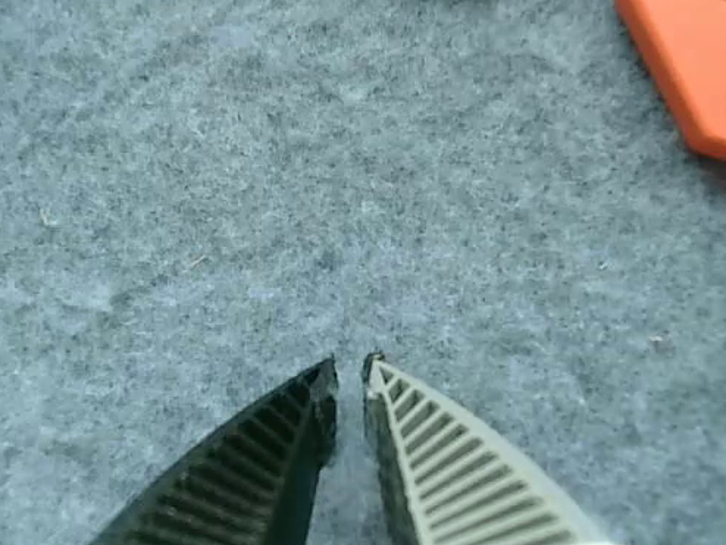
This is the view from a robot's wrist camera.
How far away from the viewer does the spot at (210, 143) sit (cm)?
Estimated at 14.0 centimetres.
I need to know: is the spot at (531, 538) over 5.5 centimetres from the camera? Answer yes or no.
yes
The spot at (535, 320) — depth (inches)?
It's roughly 4.9 inches from the lens.
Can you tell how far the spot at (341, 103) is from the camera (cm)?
13.5 centimetres.
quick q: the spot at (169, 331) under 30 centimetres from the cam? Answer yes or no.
yes
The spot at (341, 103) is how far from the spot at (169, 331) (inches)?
It comes to 2.3 inches.
